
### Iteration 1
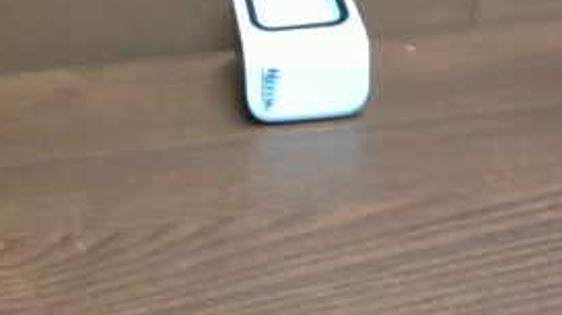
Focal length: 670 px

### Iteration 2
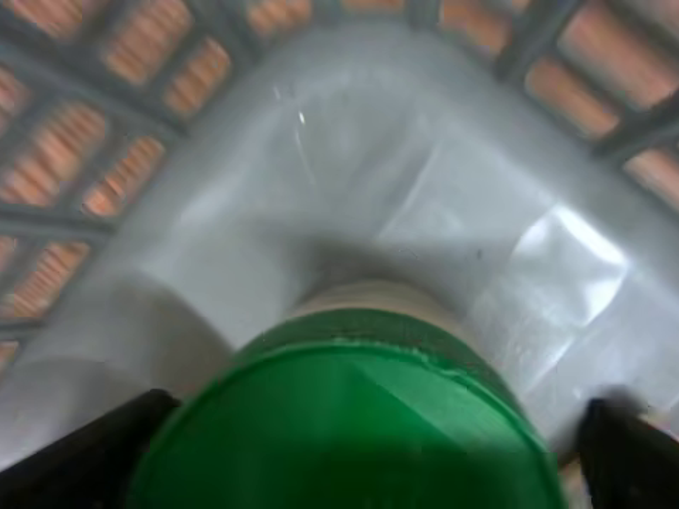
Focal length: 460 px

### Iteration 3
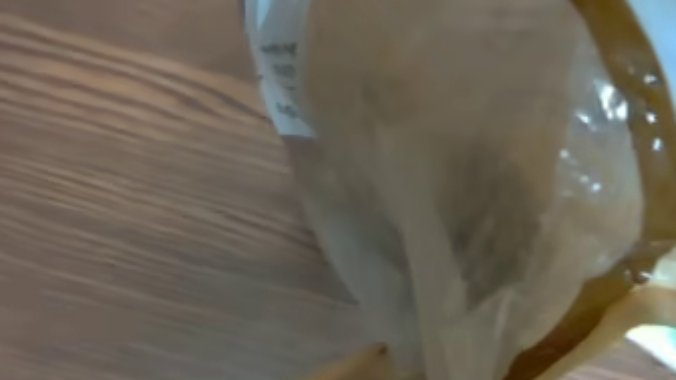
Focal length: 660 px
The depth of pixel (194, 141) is 284 mm.
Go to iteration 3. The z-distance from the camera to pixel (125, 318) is 297 mm.
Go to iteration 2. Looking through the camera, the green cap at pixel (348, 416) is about 63 mm away.
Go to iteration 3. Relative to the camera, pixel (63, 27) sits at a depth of 287 mm.
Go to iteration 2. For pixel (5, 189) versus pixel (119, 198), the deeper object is pixel (119, 198).
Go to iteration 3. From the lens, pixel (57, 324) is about 302 mm away.
